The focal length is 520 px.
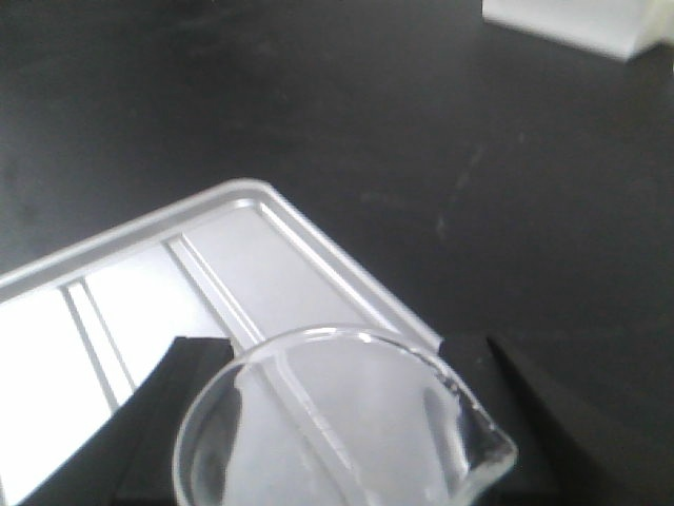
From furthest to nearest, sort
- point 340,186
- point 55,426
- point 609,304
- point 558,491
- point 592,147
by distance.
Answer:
point 592,147, point 340,186, point 609,304, point 55,426, point 558,491

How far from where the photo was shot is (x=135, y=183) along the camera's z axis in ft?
0.92

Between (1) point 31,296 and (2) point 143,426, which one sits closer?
(2) point 143,426

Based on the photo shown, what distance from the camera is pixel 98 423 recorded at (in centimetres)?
16.7

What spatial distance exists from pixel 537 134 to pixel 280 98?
169 millimetres

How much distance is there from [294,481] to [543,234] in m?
0.19

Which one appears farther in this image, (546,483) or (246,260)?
(246,260)

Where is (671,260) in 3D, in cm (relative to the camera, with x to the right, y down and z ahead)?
(14.7, 1.0, 23.0)

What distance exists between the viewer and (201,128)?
0.33 meters

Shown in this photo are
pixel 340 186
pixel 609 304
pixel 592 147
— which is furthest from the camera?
pixel 592 147

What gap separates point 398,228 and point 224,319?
0.09 meters

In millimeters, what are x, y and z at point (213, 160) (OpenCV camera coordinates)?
(-70, -44, 299)

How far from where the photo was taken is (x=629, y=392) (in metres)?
0.18

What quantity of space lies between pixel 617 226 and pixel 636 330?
0.215ft

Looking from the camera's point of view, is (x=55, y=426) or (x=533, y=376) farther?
(x=55, y=426)

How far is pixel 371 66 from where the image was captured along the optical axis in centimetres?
39.9

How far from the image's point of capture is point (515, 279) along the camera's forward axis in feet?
0.73

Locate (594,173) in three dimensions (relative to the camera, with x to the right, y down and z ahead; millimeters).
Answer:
(139, -35, 282)

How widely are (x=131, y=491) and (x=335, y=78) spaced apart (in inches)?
13.70

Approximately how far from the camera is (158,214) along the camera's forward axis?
0.826 ft

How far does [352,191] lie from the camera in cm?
27.3

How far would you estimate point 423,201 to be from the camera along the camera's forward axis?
26.5cm
